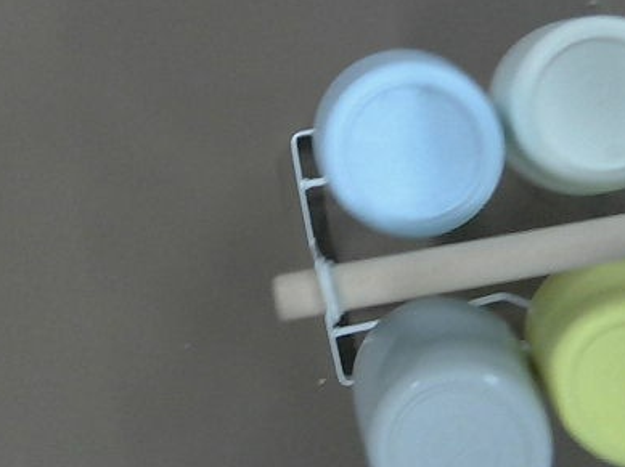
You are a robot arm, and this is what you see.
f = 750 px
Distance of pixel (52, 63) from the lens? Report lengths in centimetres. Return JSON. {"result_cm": 39}
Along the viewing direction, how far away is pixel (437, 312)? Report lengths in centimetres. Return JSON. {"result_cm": 29}
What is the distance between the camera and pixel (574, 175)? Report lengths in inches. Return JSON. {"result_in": 9}
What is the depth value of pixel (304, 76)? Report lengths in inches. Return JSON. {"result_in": 15}
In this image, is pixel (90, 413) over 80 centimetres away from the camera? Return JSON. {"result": false}
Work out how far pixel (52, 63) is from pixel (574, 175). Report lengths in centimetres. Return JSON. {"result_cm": 28}
